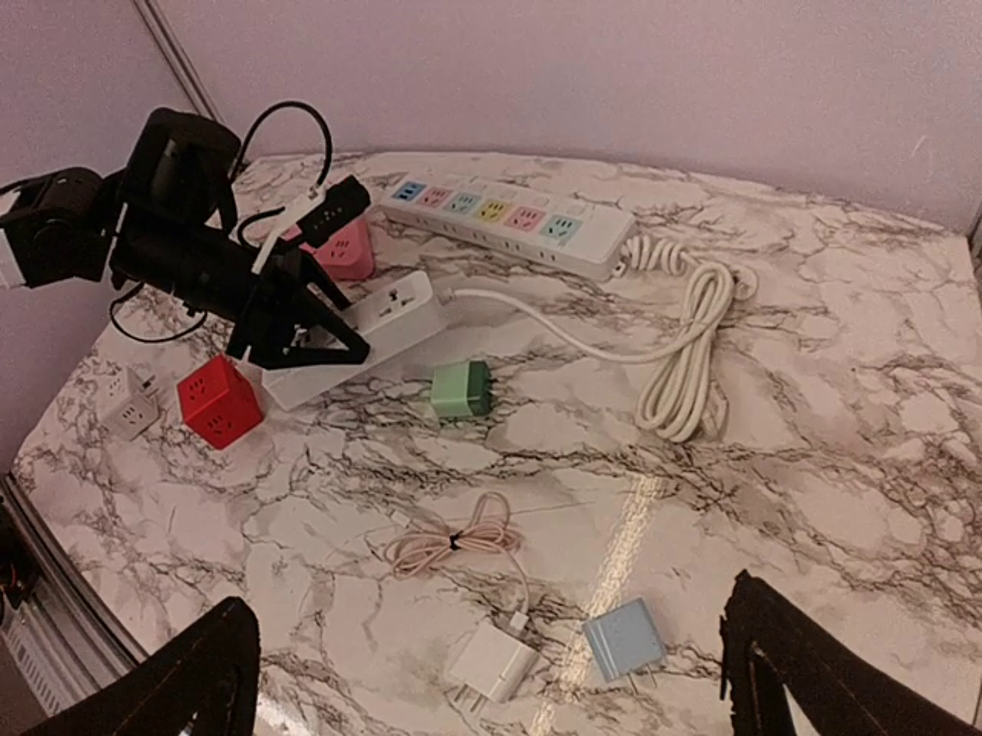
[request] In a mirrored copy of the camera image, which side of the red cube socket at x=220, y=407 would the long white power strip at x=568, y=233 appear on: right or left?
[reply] Left.
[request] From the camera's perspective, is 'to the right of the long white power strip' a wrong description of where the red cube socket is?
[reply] Yes.
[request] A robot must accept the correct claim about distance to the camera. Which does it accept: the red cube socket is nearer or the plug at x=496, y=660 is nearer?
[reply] The plug is nearer.
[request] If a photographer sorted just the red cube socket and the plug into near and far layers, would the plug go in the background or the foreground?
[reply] The foreground.
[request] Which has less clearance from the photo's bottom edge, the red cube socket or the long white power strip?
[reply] The red cube socket.
